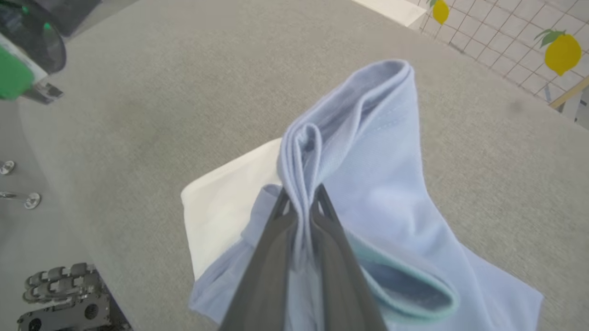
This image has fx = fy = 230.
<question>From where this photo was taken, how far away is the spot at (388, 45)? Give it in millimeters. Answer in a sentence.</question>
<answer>The camera is 304 mm from the spot at (388, 45).</answer>
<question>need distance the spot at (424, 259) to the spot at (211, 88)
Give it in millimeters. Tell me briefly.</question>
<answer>About 275 mm, straight-line.</answer>
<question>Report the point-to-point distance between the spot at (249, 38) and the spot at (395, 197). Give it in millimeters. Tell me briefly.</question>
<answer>roughly 275 mm</answer>
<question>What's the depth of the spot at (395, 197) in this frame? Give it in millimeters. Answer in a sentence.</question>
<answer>I'd say 180 mm.</answer>
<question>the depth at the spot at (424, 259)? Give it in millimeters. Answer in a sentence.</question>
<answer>The spot at (424, 259) sits about 168 mm away.</answer>
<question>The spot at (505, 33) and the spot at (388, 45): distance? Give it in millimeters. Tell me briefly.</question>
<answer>Estimated: 577 mm.</answer>
